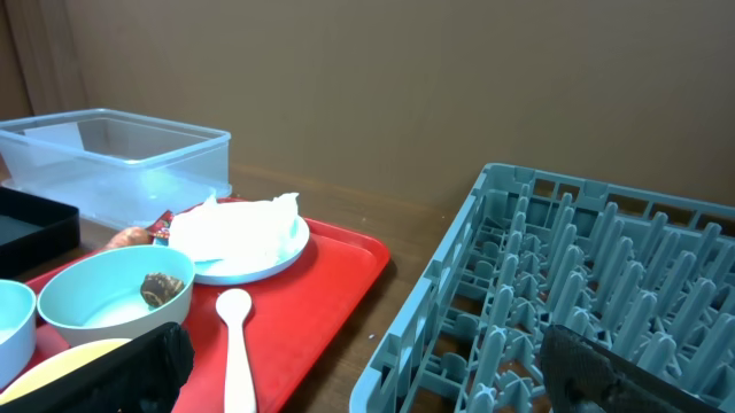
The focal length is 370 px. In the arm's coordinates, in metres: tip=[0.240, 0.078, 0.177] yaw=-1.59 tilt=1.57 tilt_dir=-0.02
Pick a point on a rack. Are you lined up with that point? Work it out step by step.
Rack: at (574, 287)
Spot straight below the gripper: below the image
Gap right in the image ≈ 0.220 m
Gap up in the image ≈ 0.232 m
Image right, in the arm's axes = (cos(yaw), sin(yaw)) = (cos(-1.59), sin(-1.59)) = (-0.019, -1.000)
Image up, in the arm's axes = (-sin(yaw), cos(yaw)) = (1.000, -0.019)
Move = gap right × image right + gap up × image up = 0.220 × (-0.019, -1.000) + 0.232 × (1.000, -0.019) = (0.228, -0.224) m
Target = tip + move = (0.240, 0.078) + (0.228, -0.224) = (0.468, -0.146) m
Distance to move = √(0.228² + (-0.224)²) = 0.320 m
Lined up (within 0.02 m)? 0.320 ≥ 0.02, so no
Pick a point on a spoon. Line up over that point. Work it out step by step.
Spoon: at (236, 344)
Spot straight below the gripper: below the image
Gap right in the image ≈ -0.101 m
Gap up in the image ≈ 0.177 m
Image right, in the arm's axes = (cos(yaw), sin(yaw)) = (cos(-1.59), sin(-1.59)) = (-0.019, -1.000)
Image up, in the arm's axes = (-sin(yaw), cos(yaw)) = (1.000, -0.019)
Move = gap right × image right + gap up × image up = -0.101 × (-0.019, -1.000) + 0.177 × (1.000, -0.019) = (0.179, 0.098) m
Target = tip + move = (0.240, 0.078) + (0.179, 0.098) = (0.419, 0.176) m
Distance to move = √(0.179² + 0.098²) = 0.204 m
Lined up already (within 0.02 m)? 0.204 ≥ 0.02, so no
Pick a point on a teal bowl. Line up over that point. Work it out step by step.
Teal bowl: at (109, 298)
Spot straight below the gripper: below the image
Gap right in the image ≈ -0.239 m
Gap up in the image ≈ 0.218 m
Image right, in the arm's axes = (cos(yaw), sin(yaw)) = (cos(-1.59), sin(-1.59)) = (-0.019, -1.000)
Image up, in the arm's axes = (-sin(yaw), cos(yaw)) = (1.000, -0.019)
Move = gap right × image right + gap up × image up = -0.239 × (-0.019, -1.000) + 0.218 × (1.000, -0.019) = (0.223, 0.235) m
Target = tip + move = (0.240, 0.078) + (0.223, 0.235) = (0.463, 0.313) m
Distance to move = √(0.223² + 0.235²) = 0.324 m
Lined up already (within 0.02 m)? 0.324 ≥ 0.02, so no
